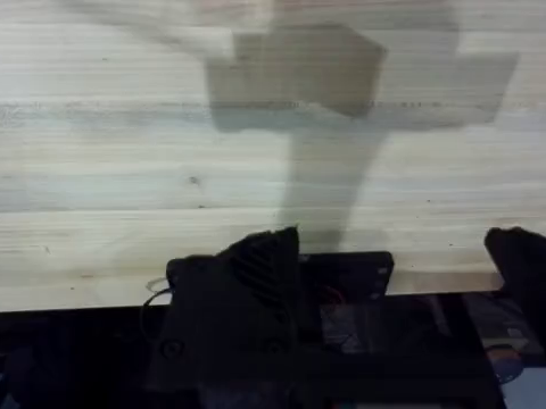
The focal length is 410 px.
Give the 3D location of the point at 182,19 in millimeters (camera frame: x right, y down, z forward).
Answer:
(-48, -98, 225)

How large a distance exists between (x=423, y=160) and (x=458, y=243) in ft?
0.364

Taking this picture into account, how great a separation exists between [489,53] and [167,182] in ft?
0.743

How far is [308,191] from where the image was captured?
313 millimetres

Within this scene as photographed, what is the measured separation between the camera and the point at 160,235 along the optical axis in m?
0.343

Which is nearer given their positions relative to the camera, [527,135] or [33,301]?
[527,135]

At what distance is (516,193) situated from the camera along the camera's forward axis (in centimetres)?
32.1

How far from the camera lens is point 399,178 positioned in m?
0.307

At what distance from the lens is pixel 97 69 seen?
244 mm

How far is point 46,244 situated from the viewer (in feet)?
1.137

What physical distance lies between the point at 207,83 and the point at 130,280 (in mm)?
213

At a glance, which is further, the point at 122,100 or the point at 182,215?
the point at 182,215

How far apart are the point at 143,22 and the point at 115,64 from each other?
0.103 feet

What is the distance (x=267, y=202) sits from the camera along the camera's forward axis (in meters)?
0.321

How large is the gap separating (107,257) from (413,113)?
27.1 cm

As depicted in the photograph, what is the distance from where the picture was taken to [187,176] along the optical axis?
0.986 feet

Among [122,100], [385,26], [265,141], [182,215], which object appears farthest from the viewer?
[182,215]

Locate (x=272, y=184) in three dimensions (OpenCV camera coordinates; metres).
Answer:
(0.000, -0.015, 0.308)

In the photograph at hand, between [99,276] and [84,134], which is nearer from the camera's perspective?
[84,134]

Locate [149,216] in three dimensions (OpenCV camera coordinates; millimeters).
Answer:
(-95, 9, 327)

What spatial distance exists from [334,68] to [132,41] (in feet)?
0.376

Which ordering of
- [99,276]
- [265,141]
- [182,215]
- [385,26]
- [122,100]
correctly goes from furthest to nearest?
[99,276], [182,215], [265,141], [122,100], [385,26]

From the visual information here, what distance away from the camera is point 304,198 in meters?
0.319
